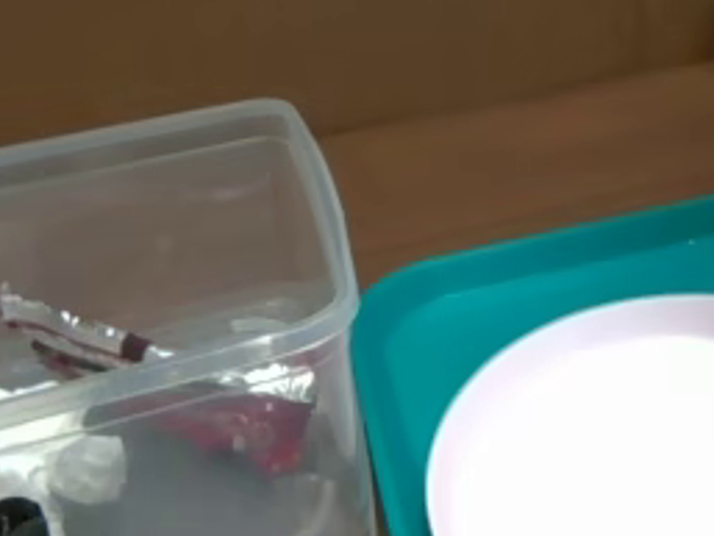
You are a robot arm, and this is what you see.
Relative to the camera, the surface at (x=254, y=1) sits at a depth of 22.5 inches.
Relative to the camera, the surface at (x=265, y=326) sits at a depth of 16.7 inches.
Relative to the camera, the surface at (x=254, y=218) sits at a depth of 16.4 inches.
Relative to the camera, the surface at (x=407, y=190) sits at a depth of 21.1 inches.
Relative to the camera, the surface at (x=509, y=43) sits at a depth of 23.9 inches.
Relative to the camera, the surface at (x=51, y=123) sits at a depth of 23.5 inches.
